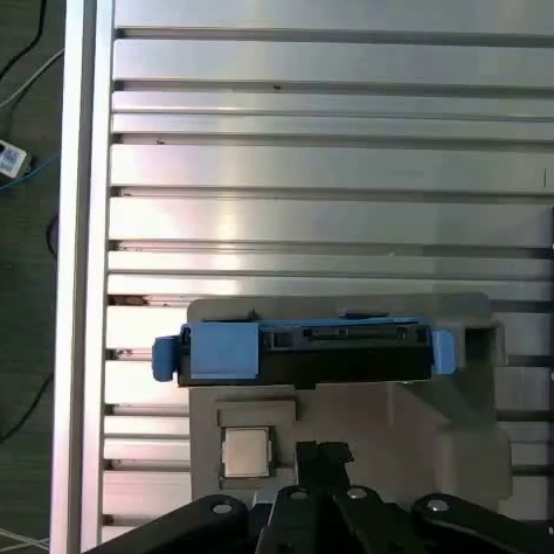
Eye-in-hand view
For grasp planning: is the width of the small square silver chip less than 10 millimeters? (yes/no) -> No.
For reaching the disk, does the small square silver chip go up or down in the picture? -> up
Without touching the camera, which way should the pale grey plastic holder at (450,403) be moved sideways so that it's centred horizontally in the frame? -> left
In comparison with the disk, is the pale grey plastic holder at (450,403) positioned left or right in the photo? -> right
